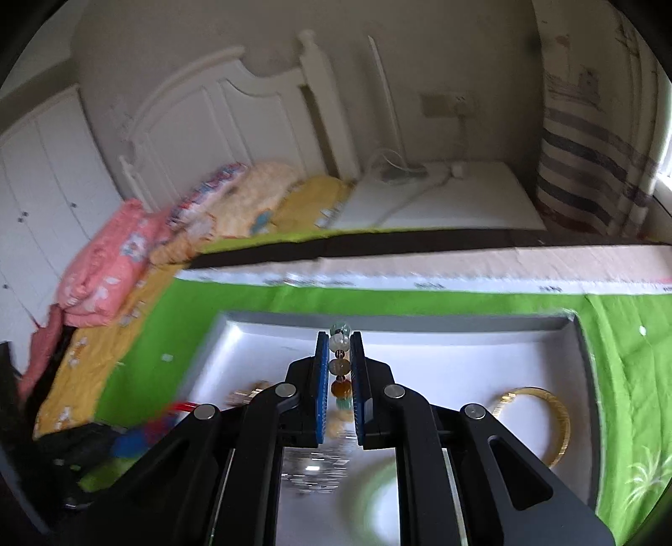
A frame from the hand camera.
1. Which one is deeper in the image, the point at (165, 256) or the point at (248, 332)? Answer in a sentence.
The point at (165, 256) is more distant.
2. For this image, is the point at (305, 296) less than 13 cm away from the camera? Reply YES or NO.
NO
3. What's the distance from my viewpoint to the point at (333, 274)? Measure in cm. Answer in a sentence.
The camera is 26.4 cm from the point at (333, 274).
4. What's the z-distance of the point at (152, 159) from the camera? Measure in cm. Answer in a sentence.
I'd estimate 107.9 cm.
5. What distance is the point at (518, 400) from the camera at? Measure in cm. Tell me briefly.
Roughly 12.1 cm from the viewpoint.
